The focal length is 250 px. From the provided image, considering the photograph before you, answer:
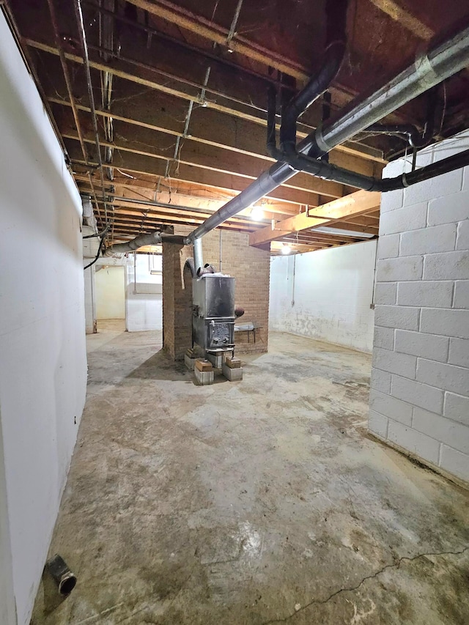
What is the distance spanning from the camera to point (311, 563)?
1197 millimetres

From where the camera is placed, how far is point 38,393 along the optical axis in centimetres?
120

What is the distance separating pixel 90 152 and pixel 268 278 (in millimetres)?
3825

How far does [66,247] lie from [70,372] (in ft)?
3.33

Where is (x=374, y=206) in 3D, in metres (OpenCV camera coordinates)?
(1.56, -1.18, 2.77)

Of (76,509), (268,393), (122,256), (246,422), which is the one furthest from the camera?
(122,256)

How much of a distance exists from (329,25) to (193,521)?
2664mm

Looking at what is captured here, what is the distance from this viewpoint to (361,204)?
2883mm

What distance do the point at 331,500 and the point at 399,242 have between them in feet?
6.49

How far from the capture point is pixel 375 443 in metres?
2.18

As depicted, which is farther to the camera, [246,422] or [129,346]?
[129,346]

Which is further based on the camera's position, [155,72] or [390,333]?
[390,333]

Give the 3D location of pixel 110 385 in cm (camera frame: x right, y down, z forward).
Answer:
(-170, 100, 341)

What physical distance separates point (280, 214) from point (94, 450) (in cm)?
395

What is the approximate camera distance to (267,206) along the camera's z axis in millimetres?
3596

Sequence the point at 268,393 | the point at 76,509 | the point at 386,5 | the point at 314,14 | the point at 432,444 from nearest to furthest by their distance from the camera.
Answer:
the point at 386,5 < the point at 314,14 < the point at 76,509 < the point at 432,444 < the point at 268,393

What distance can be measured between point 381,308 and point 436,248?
1.98ft

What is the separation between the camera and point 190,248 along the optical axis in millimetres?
4652

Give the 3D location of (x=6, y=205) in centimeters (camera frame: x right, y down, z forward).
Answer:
(-84, -40, 92)

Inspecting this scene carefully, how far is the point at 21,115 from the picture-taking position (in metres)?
1.09

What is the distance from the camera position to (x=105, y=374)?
12.6ft

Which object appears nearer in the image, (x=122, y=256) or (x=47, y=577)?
(x=47, y=577)

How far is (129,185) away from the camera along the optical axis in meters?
2.78
